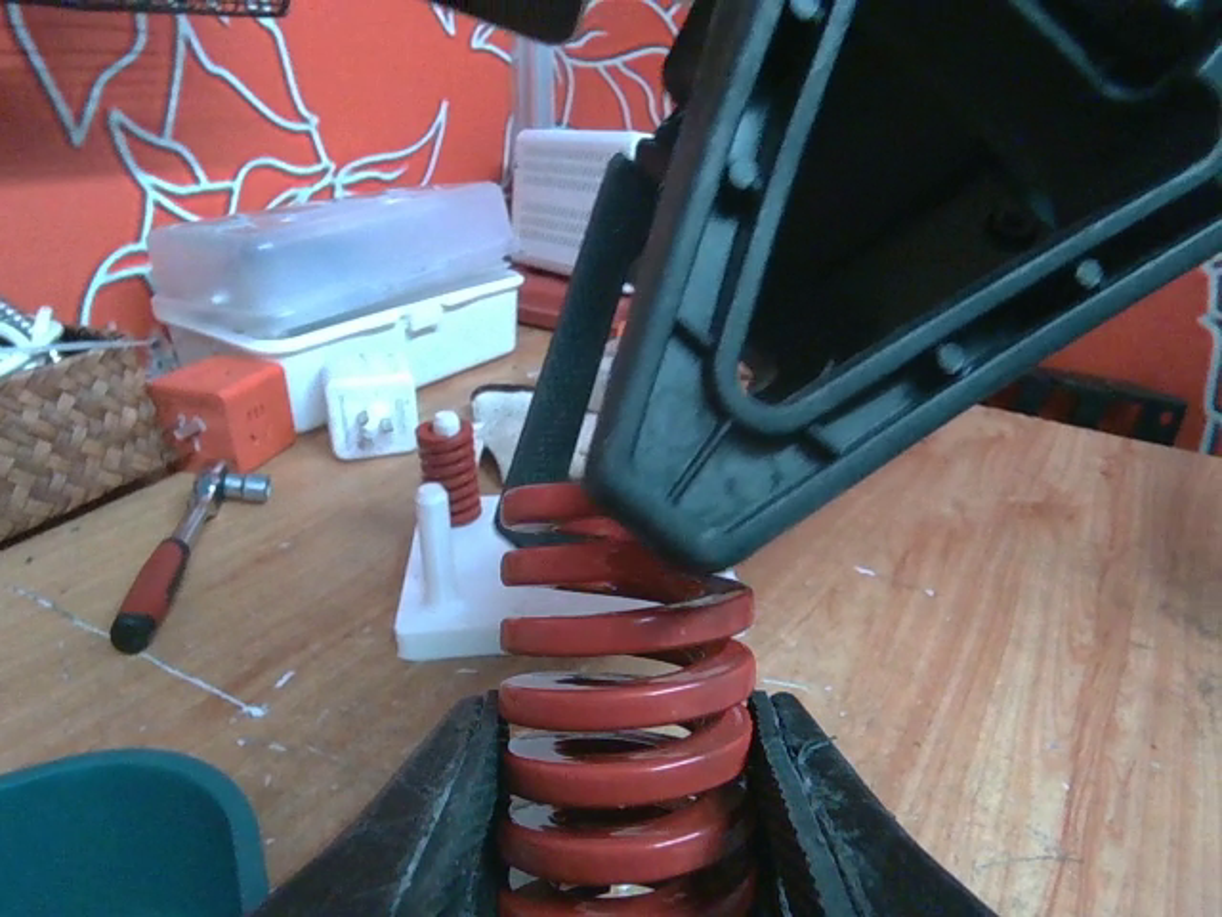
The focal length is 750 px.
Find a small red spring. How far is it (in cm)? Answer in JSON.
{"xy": [447, 469], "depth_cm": 38.4}
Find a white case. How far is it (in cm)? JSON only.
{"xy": [325, 287], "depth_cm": 51.6}
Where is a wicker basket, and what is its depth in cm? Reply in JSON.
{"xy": [67, 430], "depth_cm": 39.9}
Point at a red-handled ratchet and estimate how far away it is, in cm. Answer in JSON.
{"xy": [163, 574], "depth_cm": 35.1}
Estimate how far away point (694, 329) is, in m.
0.06
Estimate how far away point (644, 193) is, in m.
0.14
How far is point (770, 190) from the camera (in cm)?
6.5
